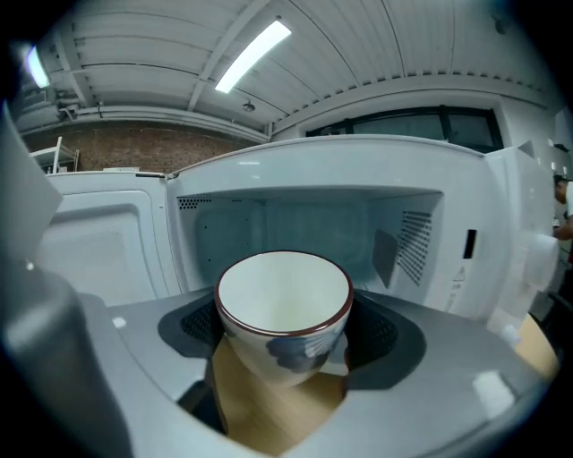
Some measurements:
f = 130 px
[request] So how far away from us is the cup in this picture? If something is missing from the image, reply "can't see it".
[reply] About 6.0 cm
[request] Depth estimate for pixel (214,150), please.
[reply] About 239.0 cm
